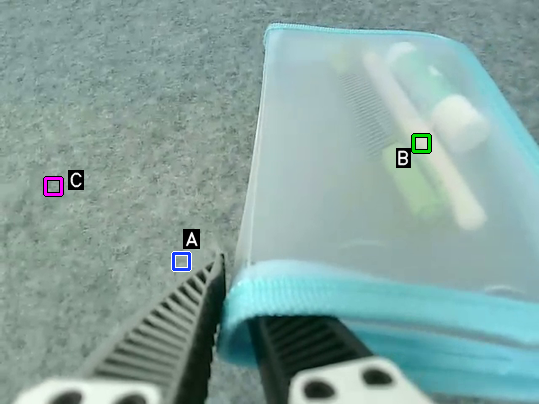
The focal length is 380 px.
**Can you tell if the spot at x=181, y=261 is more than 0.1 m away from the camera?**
Yes

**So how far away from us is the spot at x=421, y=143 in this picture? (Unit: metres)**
Approx. 0.200 m

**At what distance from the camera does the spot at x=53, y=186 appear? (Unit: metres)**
Approx. 0.221 m

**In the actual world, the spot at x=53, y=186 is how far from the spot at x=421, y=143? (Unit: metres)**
Approx. 0.207 m

